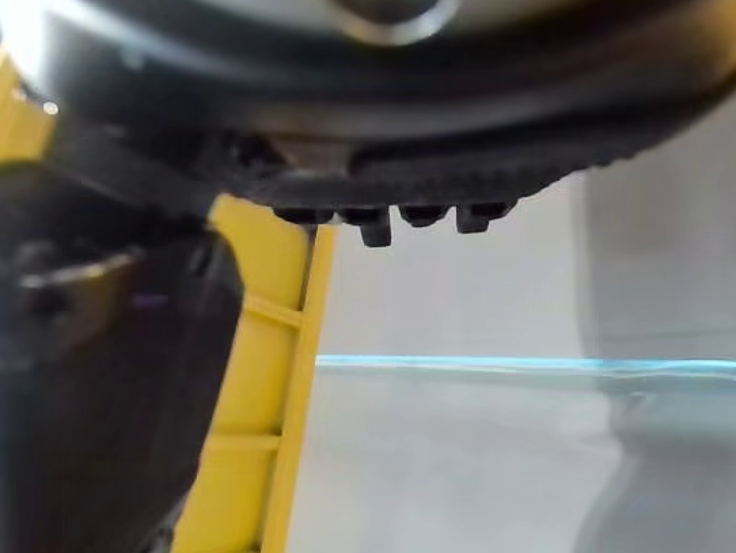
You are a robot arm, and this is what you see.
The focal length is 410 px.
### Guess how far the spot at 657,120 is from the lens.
I'd estimate 50 mm.

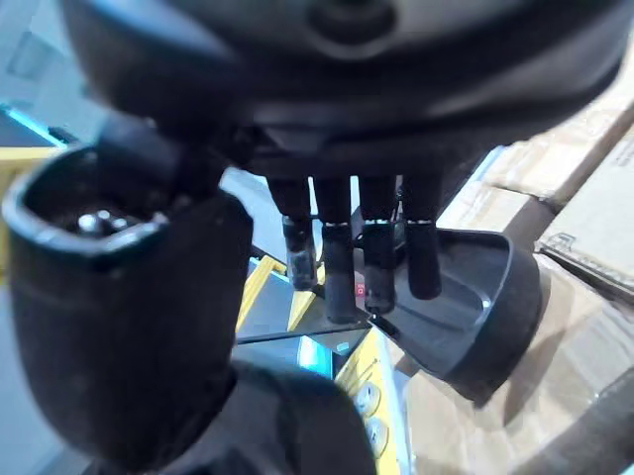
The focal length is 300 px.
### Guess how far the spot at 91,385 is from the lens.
I'd estimate 56 mm.

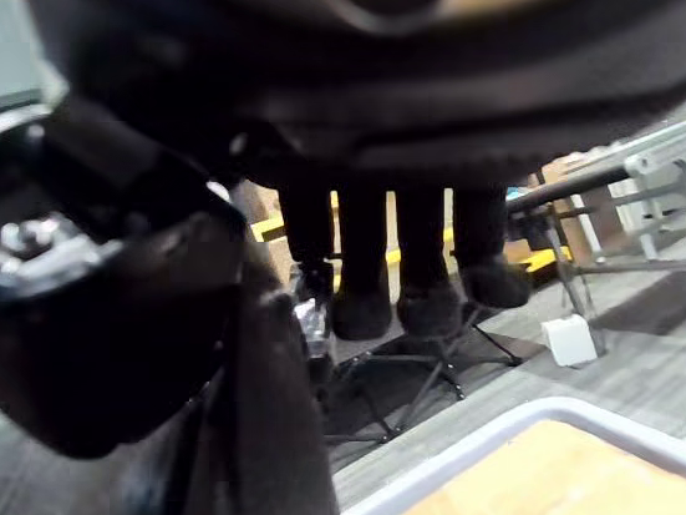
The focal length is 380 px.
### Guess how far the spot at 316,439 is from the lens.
I'd estimate 66 mm.

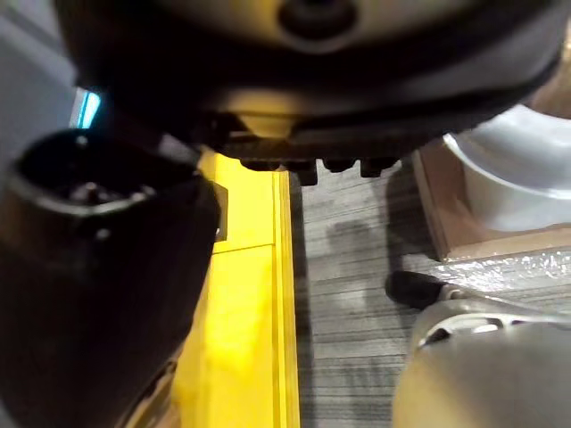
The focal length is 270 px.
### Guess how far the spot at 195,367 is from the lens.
I'd estimate 469 mm.

